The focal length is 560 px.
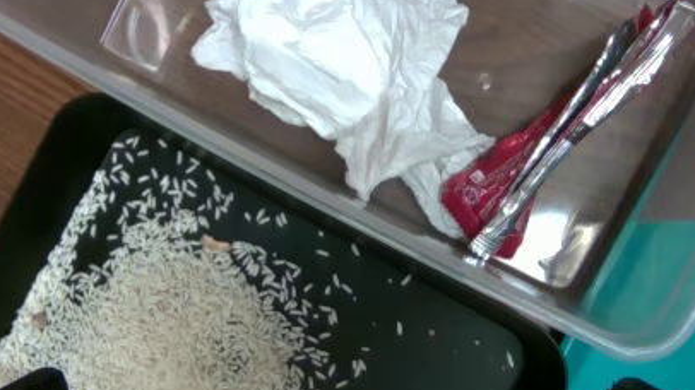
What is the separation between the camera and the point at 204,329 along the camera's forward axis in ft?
0.96

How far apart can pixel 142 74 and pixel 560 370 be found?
0.27m

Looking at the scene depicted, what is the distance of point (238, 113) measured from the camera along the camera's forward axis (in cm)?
30.5

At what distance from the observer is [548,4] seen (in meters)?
0.29

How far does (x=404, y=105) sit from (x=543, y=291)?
0.12 meters

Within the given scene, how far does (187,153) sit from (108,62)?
0.07m

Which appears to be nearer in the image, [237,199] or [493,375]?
[493,375]

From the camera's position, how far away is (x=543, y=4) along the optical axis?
29.1 cm

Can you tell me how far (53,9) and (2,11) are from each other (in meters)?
0.05

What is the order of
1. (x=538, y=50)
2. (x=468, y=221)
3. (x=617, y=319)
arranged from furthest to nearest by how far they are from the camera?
(x=538, y=50), (x=468, y=221), (x=617, y=319)

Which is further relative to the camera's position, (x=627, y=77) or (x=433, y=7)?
(x=433, y=7)

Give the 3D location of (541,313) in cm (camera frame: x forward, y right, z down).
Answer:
(18.3, 6.4, 3.9)

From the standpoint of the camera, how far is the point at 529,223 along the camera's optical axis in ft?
0.92

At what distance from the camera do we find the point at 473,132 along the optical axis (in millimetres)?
269

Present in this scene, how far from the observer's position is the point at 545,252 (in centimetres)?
27.8

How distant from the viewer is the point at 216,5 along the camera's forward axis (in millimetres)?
294

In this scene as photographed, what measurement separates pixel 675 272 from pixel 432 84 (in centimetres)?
12.3

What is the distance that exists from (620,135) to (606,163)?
15mm

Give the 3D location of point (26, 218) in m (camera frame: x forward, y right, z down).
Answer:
(0.286, -0.167, 0.012)

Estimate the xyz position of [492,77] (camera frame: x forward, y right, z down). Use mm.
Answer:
(291, 75, -61)

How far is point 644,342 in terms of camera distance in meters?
0.18

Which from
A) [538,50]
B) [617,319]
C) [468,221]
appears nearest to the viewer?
[617,319]
